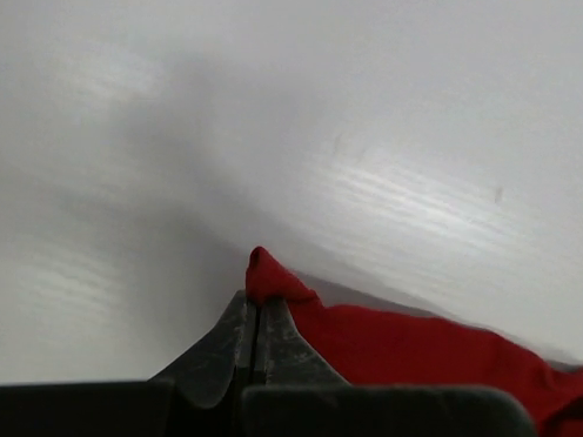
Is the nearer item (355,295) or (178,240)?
(178,240)

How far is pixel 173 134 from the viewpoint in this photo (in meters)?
0.17

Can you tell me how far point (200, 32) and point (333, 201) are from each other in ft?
0.27

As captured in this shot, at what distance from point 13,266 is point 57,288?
17mm

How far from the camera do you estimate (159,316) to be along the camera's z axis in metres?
0.18

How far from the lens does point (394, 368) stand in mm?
205

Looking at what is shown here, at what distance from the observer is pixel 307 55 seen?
179mm

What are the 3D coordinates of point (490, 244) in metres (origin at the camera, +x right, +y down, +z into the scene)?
(0.093, 0.012, 0.215)

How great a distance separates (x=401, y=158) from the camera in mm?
196

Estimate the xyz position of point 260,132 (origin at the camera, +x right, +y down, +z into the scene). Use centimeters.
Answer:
(-1.2, -3.3, 18.1)

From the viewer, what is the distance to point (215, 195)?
18.1 cm

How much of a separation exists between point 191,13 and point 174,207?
7.0 centimetres

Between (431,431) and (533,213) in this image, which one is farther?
(533,213)

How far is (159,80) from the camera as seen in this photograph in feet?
0.55

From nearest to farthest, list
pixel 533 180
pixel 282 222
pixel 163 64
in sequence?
1. pixel 163 64
2. pixel 282 222
3. pixel 533 180

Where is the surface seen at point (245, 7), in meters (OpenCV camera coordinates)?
(-0.017, -0.076, 0.170)

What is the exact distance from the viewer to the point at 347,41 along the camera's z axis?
18.1 centimetres

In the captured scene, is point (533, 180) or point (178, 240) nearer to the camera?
point (178, 240)

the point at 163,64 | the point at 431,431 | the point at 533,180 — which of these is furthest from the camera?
the point at 533,180

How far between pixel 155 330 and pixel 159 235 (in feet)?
0.13

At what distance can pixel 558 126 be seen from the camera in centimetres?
21.0

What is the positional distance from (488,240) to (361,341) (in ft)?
0.25

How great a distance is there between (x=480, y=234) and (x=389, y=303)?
0.05 m
